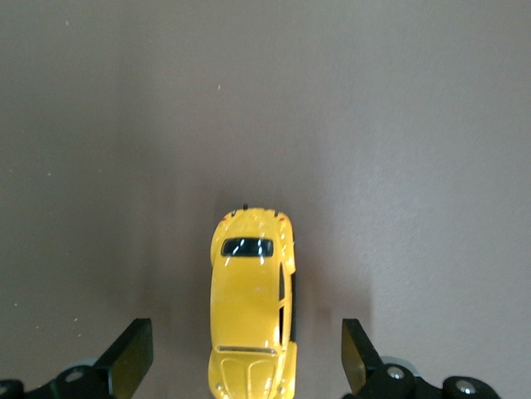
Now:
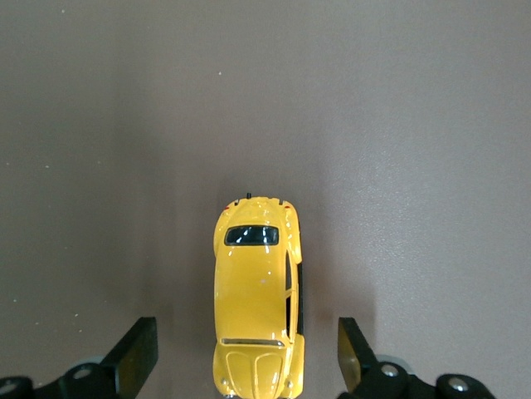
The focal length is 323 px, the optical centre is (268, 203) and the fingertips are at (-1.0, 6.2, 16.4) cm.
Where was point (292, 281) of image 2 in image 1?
[285, 291]
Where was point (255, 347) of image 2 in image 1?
[248, 354]
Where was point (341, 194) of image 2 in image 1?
[337, 201]
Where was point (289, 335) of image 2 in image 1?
[282, 343]
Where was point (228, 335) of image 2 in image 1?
[223, 342]
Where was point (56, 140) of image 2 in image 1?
[58, 148]
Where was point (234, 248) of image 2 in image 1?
[230, 259]
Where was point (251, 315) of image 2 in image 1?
[246, 324]
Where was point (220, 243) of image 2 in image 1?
[216, 253]
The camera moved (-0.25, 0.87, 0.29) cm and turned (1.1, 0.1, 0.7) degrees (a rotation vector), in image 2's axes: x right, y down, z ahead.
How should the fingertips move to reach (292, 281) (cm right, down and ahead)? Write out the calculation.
Match in image 1: (285, 291)
Lens distortion: small
With the camera's turn undone = (285, 291) rotated by (-1.1, -0.1, -0.7) degrees = (286, 297)
Disparity in y = 297 - 281 = 16 px
Pixels from centre = 297 - 203 = 94 px
Depth = (focal length × move down - pixels from centre × move ahead) / disparity = (323 × 0.87 - 94 × 0.29) / 16 = (281.01 - 27.26) / 16 = 253.75 / 16 = 15.9 cm
Right of the camera = (x - centre x) × depth / focal length = (292 - 268) × 15.9 / 323 = 1.2 cm
Down from the camera = (y - centre y) × depth / focal length = (281 - 203) × 15.9 / 323 = 3.8 cm
Offset = (right, down, depth) - fingertips = (1.2, 3.8, 15.9) - (-1.0, 6.2, 16.4) = (2.2, -2.4, -0.5) cm
If I closed now, would that point be between the fingertips? no
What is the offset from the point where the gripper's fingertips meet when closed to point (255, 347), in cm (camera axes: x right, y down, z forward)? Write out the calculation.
Match in image 1: (248, 354)
Lens distortion: small
With the camera's turn undone = (248, 354) rotated by (-1.1, -0.1, -0.7) degrees = (249, 362)
Disparity in y = 362 - 347 = 15 px
Pixels from centre = 362 - 203 = 159 px
Depth = (focal length × move down - pixels from centre × move ahead) / disparity = (323 × 0.87 - 159 × 0.29) / 15 = (281.01 - 46.11) / 15 = 234.9 / 15 = 15.7 cm
Right of the camera = (x - centre x) × depth / focal length = (255 - 268) × 15.7 / 323 = -0.6 cm
Down from the camera = (y - centre y) × depth / focal length = (347 - 203) × 15.7 / 323 = 7.0 cm
Offset = (right, down, depth) - fingertips = (-0.6, 7.0, 15.7) - (-1.0, 6.2, 16.4) = (0.4, 0.8, -0.7) cm
If I closed now, would that point be between the fingertips? yes
